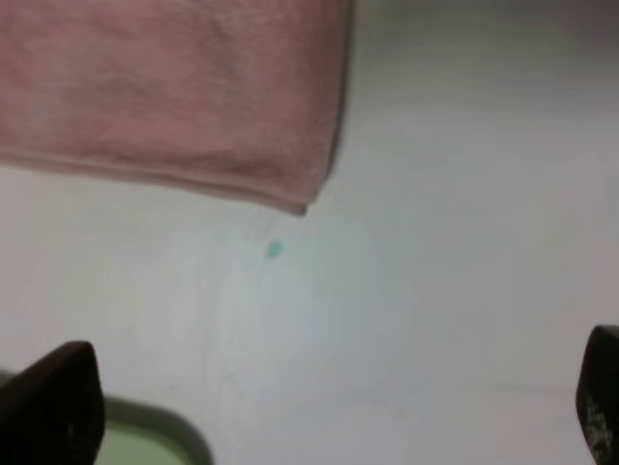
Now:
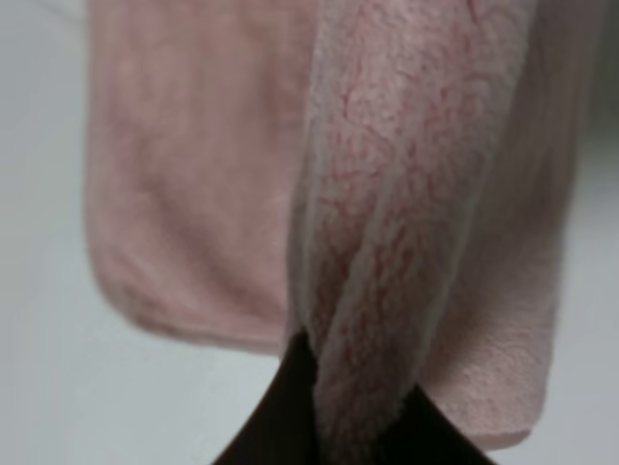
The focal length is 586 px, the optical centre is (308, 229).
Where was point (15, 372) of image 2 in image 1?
out of view
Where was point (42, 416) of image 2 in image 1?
out of view
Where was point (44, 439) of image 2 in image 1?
out of view
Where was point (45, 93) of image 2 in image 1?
out of view
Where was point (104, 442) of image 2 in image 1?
out of view
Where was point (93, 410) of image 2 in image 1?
out of view
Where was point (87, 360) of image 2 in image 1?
out of view
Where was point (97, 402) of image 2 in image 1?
out of view
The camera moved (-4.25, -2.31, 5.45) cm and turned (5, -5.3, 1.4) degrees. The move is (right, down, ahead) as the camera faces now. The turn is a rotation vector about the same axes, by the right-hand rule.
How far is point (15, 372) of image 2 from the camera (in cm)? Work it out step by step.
In image 1: out of view, so can't triangulate
Depth ≈ 22.6 cm
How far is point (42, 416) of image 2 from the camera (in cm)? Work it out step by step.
In image 1: out of view, so can't triangulate
Depth ≈ 22.8 cm
